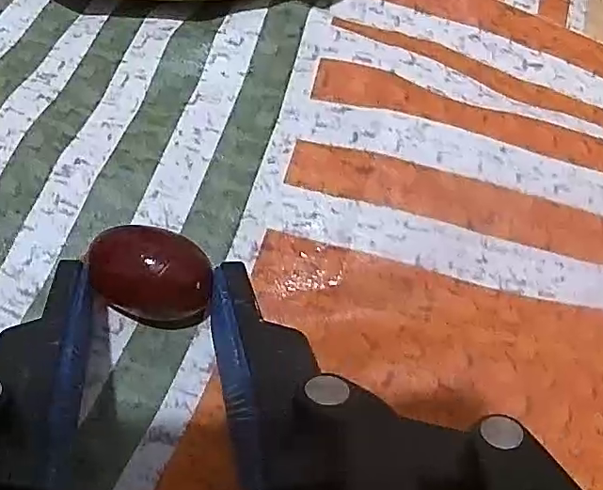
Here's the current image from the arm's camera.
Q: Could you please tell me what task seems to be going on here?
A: The gripper seems to be picking up or placing a small, grape-like fruit over a patterned surface.
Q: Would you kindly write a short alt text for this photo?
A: A gripper with blue-lined jaws holds a shiny dark red oval fruit above a cloth with green, white and orange stripes.
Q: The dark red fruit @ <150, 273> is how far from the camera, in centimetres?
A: 11.5
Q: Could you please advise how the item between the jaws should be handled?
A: Hold it with a light, steady grip, as its smooth, rounded surface could slip and squeezing hard might crush it.
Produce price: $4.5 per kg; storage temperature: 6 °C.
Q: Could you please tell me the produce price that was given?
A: The produce price given is $4.5 per kg.
